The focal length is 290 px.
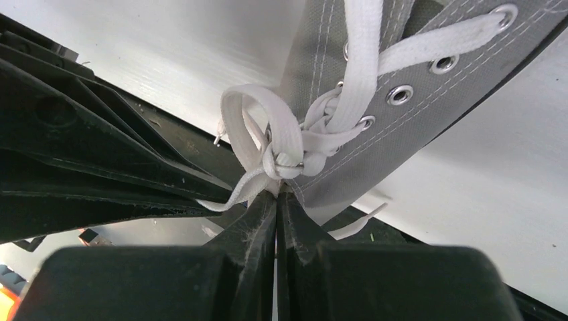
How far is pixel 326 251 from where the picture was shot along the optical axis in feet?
0.12

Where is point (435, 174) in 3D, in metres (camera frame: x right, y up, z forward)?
(0.092, -0.009, 0.172)

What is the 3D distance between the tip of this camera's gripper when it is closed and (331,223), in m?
0.10

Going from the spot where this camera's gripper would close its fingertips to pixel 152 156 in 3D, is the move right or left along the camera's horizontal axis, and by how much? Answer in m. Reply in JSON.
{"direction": "left", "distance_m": 0.044}

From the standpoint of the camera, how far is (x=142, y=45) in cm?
21.8

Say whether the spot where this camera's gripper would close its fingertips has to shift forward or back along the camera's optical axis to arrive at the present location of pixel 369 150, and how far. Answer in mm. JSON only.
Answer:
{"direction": "back", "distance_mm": 25}

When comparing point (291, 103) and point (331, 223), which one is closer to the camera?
point (291, 103)

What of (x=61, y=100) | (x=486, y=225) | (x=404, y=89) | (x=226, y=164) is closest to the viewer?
(x=61, y=100)

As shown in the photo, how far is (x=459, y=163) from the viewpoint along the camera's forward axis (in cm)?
16.1

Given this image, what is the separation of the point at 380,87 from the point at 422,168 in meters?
0.10

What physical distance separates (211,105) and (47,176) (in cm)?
15.0

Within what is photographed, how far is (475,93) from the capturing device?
0.340 feet

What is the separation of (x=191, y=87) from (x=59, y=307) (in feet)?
0.69

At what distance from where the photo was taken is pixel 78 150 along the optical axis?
85mm

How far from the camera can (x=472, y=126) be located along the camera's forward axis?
14.5 centimetres

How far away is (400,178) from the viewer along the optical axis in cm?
18.6

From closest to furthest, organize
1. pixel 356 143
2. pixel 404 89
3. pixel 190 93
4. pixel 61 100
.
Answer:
pixel 61 100, pixel 404 89, pixel 356 143, pixel 190 93

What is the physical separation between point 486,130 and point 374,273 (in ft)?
0.48

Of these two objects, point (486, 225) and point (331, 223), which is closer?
point (486, 225)

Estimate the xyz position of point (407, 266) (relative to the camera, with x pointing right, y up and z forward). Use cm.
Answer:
(1.4, -1.2, 3.2)

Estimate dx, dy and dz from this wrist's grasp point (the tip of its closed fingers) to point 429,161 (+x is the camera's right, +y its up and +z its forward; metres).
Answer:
(0.089, 0.017, 0.019)

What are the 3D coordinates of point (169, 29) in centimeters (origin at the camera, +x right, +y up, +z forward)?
(-7.7, 8.9, 19.6)

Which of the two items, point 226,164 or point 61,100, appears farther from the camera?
point 226,164

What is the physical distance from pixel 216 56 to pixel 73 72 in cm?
9.1

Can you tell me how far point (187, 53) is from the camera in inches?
7.98

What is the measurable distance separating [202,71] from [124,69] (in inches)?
3.49

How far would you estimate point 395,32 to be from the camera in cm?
8.8
